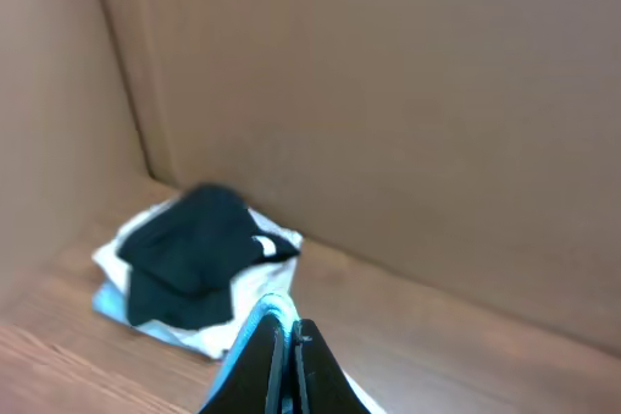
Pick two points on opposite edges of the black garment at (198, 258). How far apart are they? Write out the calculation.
Actual size ≈ 24.5 cm
Edge pixels: (133, 324), (247, 211)
Size in pixels = √((247 - 133)² + (324 - 211)²) = 161 px
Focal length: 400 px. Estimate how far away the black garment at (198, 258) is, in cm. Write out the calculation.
Distance from the camera = focal length · actual size / size in pixels = 400 · 24.5 / 161 = 60.9 cm
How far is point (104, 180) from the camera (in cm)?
78.0
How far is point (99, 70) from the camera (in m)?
0.664
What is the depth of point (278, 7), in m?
0.480
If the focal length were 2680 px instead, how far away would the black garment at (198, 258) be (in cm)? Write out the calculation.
Distance from the camera = focal length · actual size / size in pixels = 2680 · 24.5 / 161 = 407.8 cm
